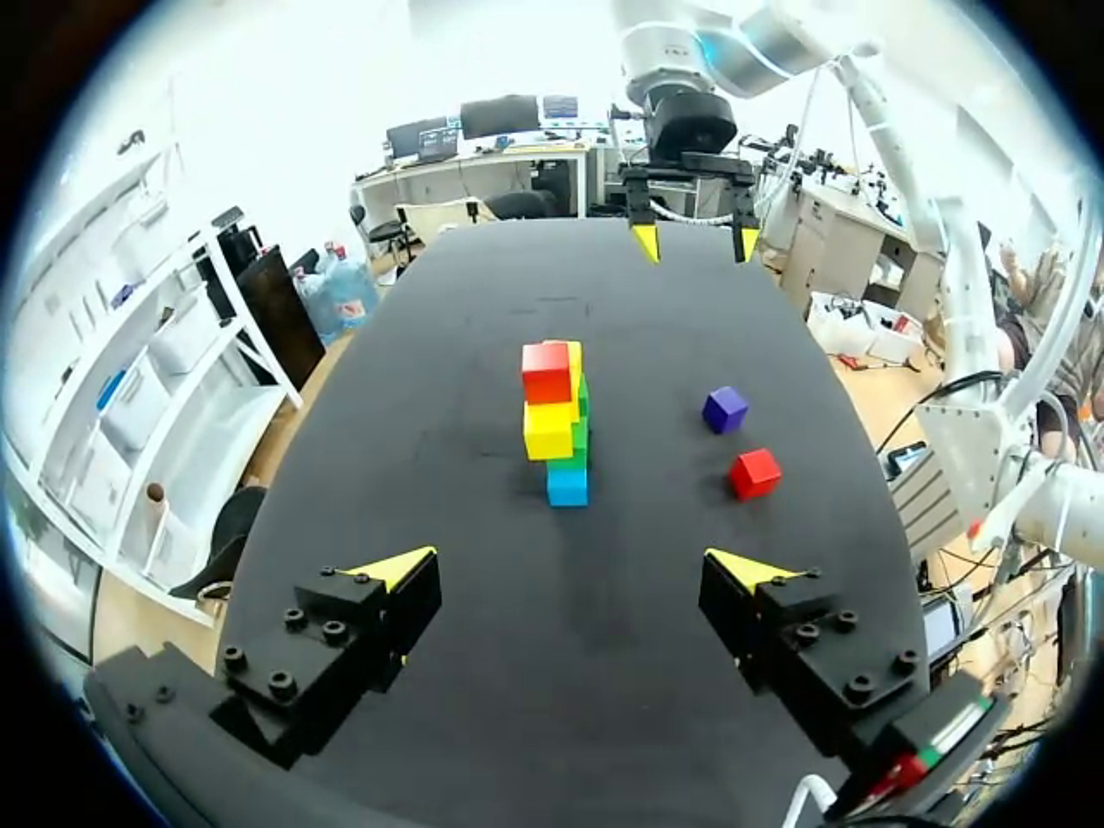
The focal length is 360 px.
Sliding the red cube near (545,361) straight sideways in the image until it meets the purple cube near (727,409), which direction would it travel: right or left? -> right
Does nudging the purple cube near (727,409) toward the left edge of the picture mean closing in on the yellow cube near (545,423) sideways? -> yes
